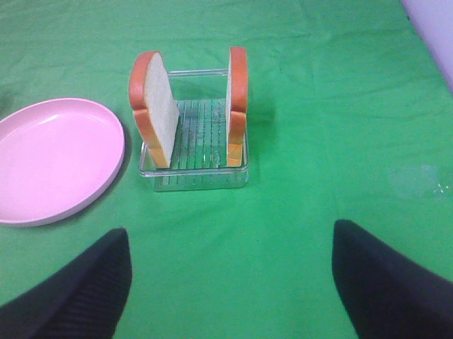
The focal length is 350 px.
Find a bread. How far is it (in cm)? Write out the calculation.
Position in the image: (153, 104)
Edges: (139, 56), (170, 162)
Span in pixels = √((170 − 139)² + (162 − 56)²) = 110 px
True span ≈ 13.6 cm
Depth = focal length × true span ÷ span in pixels = 350 × 13.6 ÷ 110 = 43.3 cm
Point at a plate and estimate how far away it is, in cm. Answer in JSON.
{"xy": [61, 145], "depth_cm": 50.4}
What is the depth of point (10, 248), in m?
0.414
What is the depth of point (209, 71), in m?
0.536
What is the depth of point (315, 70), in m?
0.590
